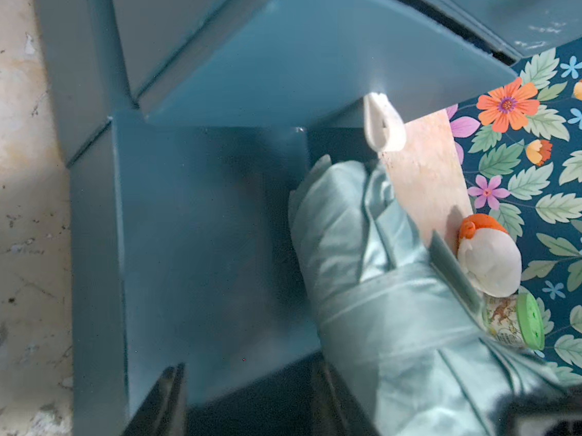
Q1. Tell me how much more distant the spot at pixel <518, 152> is than the spot at pixel <110, 58>. Answer in cm.
A1. The spot at pixel <518, 152> is 53.1 cm farther back.

Q2. camera to the spot at pixel <140, 428> distance pls
Answer in cm.
A2. Its depth is about 7.4 cm.

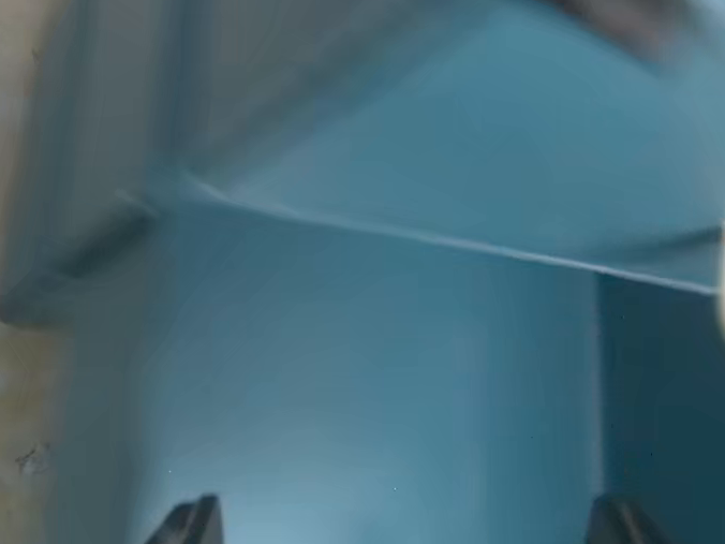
Q3. Tell me how much more distant the spot at pixel <215, 200> is than the spot at pixel <706, 52>. Answer in cm.
A3. The spot at pixel <215, 200> is 4.0 cm farther back.

Q4. camera to the spot at pixel <647, 179> distance pls
Answer in cm.
A4. Its depth is about 9.8 cm.

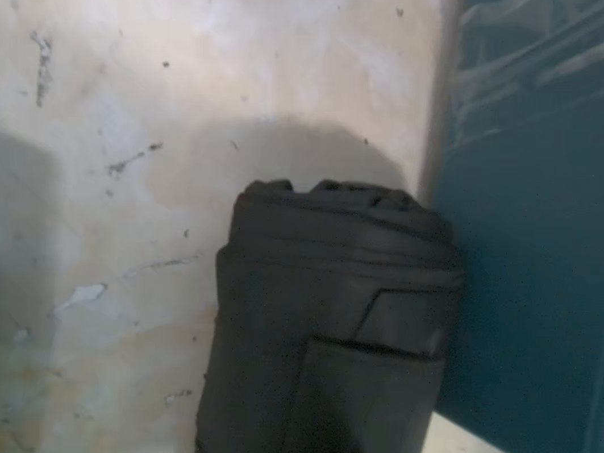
Q5. camera to the spot at pixel <558, 221> distance pls
Answer in cm.
A5. Its depth is about 9.2 cm.

